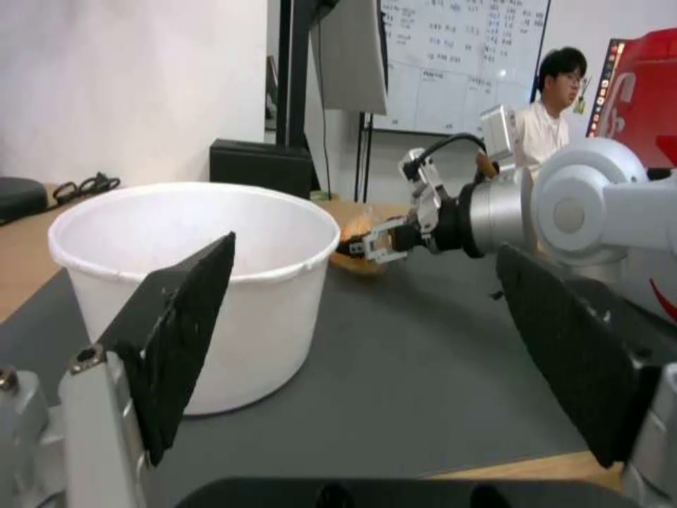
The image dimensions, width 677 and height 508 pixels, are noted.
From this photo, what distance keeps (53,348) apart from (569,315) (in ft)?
1.236

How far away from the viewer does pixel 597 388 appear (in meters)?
0.081

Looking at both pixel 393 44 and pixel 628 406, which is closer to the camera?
pixel 628 406

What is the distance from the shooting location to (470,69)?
9.687 ft

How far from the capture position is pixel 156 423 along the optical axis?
81 millimetres

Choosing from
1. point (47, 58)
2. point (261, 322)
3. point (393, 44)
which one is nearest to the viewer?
point (261, 322)

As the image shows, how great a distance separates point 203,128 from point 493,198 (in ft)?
2.082

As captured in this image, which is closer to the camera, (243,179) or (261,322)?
(261,322)

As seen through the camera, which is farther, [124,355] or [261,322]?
[261,322]

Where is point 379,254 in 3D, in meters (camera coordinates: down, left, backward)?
(-0.001, -0.056, -0.463)

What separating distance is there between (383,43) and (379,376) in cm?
183.6

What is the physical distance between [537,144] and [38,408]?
8.098ft

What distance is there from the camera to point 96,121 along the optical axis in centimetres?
71.9

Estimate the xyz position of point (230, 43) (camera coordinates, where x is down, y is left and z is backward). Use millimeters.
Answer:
(-345, 234, -740)

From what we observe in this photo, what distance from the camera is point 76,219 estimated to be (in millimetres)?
286

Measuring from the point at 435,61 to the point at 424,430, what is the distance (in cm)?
300.6

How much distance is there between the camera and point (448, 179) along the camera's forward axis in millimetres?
3324

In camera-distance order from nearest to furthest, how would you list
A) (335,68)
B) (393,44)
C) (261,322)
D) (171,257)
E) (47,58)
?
(261,322) < (171,257) < (47,58) < (335,68) < (393,44)

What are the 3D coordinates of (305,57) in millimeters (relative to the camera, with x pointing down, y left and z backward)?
(-390, 85, -899)

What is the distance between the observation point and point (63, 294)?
368 mm

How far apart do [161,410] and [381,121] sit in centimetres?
295.6

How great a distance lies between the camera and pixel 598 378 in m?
0.081

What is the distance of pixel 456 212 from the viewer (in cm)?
40.6
